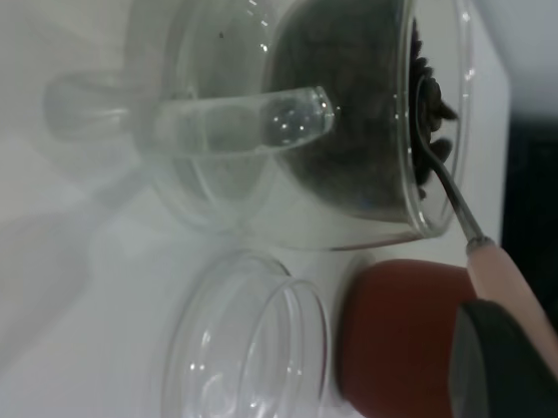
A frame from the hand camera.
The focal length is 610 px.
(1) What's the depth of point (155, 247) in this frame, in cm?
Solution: ~19.8cm.
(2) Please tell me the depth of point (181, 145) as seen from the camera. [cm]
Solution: ~19.3cm.
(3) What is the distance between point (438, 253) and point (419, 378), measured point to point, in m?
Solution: ~0.248m.
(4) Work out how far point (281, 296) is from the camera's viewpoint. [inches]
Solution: ~10.7in.
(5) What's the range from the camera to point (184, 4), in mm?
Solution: ~205mm.
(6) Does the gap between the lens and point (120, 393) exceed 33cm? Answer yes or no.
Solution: No.
